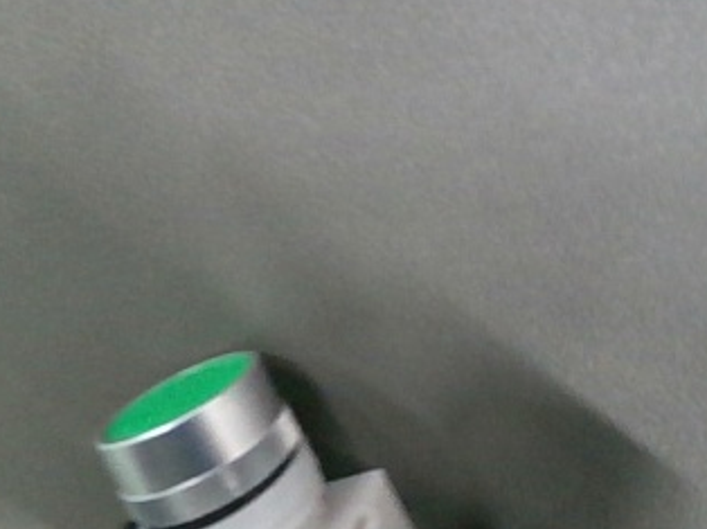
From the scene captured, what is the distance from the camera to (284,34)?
0.396 feet

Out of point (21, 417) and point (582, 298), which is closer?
point (582, 298)

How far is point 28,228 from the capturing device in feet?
0.466

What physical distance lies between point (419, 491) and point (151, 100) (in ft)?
0.244

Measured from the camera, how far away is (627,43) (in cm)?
11.1

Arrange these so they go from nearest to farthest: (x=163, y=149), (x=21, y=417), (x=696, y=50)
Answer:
(x=696, y=50)
(x=163, y=149)
(x=21, y=417)

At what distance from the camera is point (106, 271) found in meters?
0.142

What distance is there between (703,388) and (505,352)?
29 mm

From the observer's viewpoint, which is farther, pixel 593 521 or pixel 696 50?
pixel 593 521

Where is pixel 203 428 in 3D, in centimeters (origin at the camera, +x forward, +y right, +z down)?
(11.8, -2.0, 2.2)

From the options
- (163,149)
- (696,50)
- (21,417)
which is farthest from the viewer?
(21,417)

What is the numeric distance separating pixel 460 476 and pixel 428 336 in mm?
25

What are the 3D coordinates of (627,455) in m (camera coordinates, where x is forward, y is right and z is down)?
(0.131, 0.041, 0.029)

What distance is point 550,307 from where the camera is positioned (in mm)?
125

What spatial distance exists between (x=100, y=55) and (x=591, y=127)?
0.071 meters

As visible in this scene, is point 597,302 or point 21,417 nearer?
point 597,302

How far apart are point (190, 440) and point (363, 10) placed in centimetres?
6.2

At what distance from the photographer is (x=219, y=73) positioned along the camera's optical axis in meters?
0.125

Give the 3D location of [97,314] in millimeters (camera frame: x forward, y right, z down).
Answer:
(145, -42, 8)

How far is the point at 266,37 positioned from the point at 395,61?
0.018 metres

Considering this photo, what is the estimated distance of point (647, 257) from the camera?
12.0 centimetres

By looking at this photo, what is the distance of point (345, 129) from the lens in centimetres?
12.4

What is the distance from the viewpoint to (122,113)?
0.131 m
